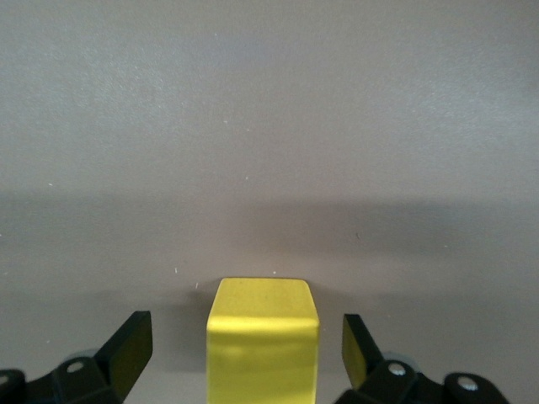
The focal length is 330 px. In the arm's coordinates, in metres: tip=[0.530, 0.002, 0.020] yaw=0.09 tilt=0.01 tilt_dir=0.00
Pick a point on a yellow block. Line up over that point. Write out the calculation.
Yellow block: pixel (263, 321)
Where the gripper would land: (250, 321)
Gap right in the image ≈ 0.007 m
Gap up in the image ≈ 0.010 m
Image right, in the arm's axes = (cos(yaw), sin(yaw)) = (cos(0.09), sin(0.09)) = (0.996, 0.090)
Image up, in the arm's axes = (-sin(yaw), cos(yaw)) = (-0.090, 0.996)
Move = gap right × image right + gap up × image up = 0.007 × (0.996, 0.090) + 0.010 × (-0.090, 0.996) = (0.006, 0.011) m
Goal = tip + move = (0.530, 0.002) + (0.006, 0.011) = (0.536, 0.013) m
Distance to move = √(0.006² + 0.011²) = 0.013 m
Lined up already (within 0.02 m)? 0.013 < 0.02, so yes
